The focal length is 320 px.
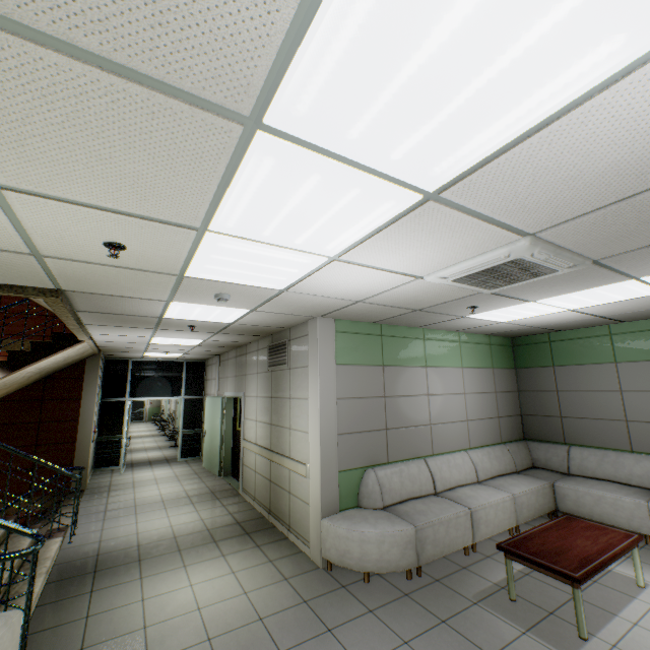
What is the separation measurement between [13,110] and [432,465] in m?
5.81

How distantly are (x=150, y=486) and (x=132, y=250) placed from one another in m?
7.52

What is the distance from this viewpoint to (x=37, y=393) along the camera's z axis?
757 cm

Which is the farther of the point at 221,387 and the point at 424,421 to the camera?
the point at 221,387

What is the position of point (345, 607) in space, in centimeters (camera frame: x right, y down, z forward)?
(22, 296, 341)

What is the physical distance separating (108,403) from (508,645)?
10.8m

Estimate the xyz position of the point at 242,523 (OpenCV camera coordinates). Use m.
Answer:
(-1.42, 3.41, 5.58)

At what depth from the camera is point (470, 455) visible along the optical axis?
18.9 ft

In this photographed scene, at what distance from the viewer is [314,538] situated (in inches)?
172

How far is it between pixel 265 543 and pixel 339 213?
497cm

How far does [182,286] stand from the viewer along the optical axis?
3266mm

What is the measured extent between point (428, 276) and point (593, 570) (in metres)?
3.20

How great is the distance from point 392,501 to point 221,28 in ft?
16.7

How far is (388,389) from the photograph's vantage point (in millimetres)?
5266

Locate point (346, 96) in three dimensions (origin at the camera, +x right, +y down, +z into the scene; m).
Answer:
(0.08, -0.81, 1.16)

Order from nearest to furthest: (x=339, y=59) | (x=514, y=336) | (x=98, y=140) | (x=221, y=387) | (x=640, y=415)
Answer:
(x=339, y=59), (x=98, y=140), (x=640, y=415), (x=514, y=336), (x=221, y=387)

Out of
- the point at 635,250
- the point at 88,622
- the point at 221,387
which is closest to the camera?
the point at 635,250

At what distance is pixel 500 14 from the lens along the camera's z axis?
2.99 feet

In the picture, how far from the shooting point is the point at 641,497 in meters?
4.77

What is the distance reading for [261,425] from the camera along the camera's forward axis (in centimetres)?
645

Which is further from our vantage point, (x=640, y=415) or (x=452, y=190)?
(x=640, y=415)

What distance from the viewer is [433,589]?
12.1 feet
